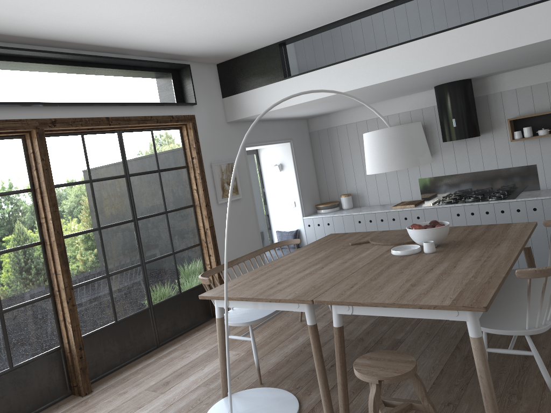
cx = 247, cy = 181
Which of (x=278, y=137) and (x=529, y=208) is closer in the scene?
(x=529, y=208)

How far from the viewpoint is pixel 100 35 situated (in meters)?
3.85

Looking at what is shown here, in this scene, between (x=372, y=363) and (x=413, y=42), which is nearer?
(x=372, y=363)

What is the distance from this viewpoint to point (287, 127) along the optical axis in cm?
668

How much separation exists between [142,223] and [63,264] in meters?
1.00

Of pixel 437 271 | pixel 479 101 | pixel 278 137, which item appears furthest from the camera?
pixel 278 137

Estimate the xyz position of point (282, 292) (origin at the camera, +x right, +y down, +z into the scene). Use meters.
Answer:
(0.22, 0.72, 3.07)

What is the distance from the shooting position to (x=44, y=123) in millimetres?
3813

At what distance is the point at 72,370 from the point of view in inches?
151

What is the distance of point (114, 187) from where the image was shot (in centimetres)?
444

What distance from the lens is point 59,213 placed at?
13.1 ft

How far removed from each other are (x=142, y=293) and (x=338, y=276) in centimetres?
215

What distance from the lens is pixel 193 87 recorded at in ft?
16.9

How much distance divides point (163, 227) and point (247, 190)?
4.31ft

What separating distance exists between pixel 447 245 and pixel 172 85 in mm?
3211

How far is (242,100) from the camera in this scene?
545 centimetres

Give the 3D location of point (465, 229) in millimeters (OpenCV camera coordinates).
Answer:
(1837, 409, 4019)

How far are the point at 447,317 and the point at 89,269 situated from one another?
2.96 meters

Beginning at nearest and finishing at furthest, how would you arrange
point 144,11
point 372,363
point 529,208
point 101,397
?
point 372,363, point 144,11, point 101,397, point 529,208

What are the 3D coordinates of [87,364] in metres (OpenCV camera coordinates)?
(-1.35, 1.56, 4.02)

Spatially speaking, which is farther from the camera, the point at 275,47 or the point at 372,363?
the point at 275,47

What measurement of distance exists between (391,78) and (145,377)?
341 centimetres

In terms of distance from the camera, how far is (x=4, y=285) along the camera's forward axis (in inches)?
140
